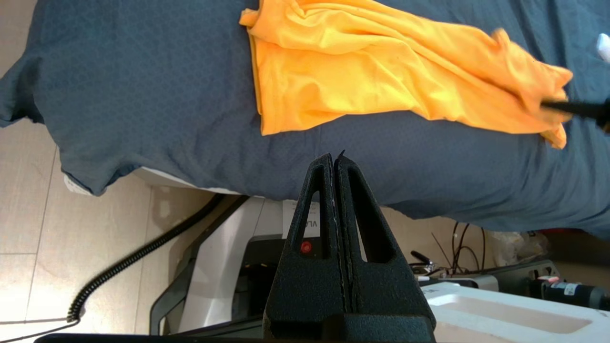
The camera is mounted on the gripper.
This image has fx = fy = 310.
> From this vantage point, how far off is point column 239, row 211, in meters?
about 0.606 m
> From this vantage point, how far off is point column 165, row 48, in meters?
about 0.273 m
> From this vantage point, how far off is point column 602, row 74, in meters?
about 0.716 m
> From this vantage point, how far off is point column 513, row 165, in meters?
about 0.527 m
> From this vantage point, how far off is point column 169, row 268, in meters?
about 0.775 m
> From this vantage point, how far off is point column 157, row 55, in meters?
about 0.272 m
